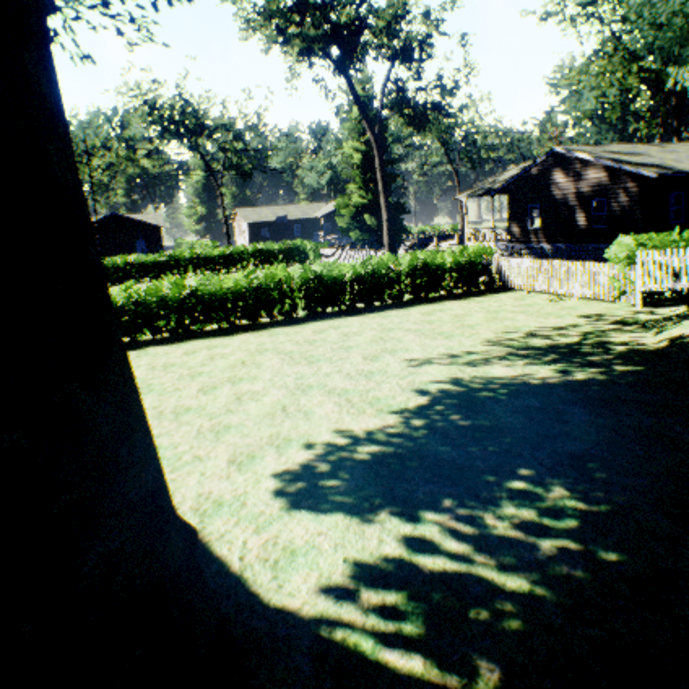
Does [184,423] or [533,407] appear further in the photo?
[184,423]

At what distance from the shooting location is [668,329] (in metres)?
12.7

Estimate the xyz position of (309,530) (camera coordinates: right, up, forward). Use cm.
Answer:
(-40, -208, 616)

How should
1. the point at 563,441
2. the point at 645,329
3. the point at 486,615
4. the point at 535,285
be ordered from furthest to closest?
1. the point at 535,285
2. the point at 645,329
3. the point at 563,441
4. the point at 486,615

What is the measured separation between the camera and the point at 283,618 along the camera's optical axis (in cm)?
490

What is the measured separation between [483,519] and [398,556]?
1139 mm

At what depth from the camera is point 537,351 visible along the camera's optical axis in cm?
1242

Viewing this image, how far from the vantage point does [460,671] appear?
4209 millimetres

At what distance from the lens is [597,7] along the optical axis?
41440 millimetres

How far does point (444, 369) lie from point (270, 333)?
23.6 feet

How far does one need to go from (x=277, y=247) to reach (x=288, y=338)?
99.1ft

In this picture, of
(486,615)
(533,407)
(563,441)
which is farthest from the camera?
(533,407)

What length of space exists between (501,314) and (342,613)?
13626 millimetres

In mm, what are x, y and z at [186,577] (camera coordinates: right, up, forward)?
(-1062, -1544, 3683)

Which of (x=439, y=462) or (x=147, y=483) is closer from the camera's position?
(x=147, y=483)

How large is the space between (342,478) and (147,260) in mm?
37599

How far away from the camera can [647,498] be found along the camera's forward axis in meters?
6.18

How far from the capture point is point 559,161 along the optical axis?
96.4 ft

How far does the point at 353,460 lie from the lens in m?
7.75

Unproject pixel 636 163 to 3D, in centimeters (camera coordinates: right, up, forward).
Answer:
(1487, 925, 2552)

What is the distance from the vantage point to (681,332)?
11976 millimetres

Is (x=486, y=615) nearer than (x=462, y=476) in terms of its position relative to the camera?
Yes

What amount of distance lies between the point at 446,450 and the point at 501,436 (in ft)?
3.20
